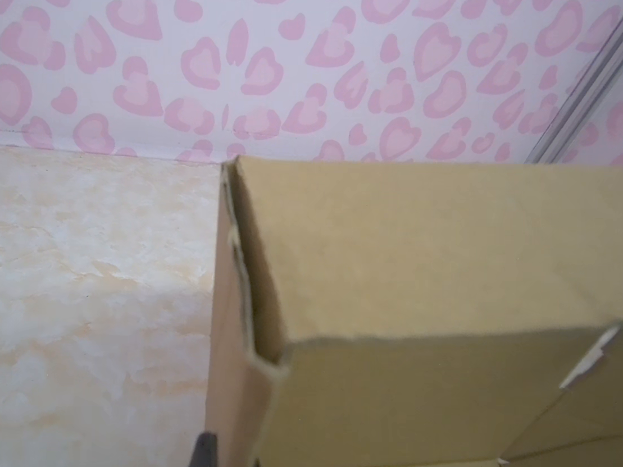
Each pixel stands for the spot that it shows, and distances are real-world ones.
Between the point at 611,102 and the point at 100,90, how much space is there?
812 millimetres

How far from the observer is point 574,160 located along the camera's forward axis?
2.623 feet

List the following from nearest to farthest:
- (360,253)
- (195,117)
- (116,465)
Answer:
(360,253) < (116,465) < (195,117)

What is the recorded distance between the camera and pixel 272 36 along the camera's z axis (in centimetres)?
52.6

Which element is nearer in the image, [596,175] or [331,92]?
[596,175]

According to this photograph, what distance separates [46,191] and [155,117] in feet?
0.63

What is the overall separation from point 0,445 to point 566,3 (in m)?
0.85

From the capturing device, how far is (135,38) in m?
0.46

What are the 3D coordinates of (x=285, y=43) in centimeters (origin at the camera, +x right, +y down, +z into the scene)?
(-4.2, -24.8, 53.7)

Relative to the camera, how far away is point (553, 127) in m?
0.80

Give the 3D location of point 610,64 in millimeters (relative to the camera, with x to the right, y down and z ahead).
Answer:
(455, -250, 736)

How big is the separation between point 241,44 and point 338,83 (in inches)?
6.38

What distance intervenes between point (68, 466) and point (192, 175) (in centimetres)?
37.5

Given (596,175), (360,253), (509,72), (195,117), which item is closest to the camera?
(360,253)

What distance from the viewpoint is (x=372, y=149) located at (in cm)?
69.0

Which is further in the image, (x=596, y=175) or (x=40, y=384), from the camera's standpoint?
(x=40, y=384)

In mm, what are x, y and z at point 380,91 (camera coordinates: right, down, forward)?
(97, -207, 635)

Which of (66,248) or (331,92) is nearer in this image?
(66,248)

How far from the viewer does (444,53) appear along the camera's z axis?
640 mm

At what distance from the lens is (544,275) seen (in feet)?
0.27

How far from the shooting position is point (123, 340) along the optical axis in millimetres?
281

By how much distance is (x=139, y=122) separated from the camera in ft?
1.68
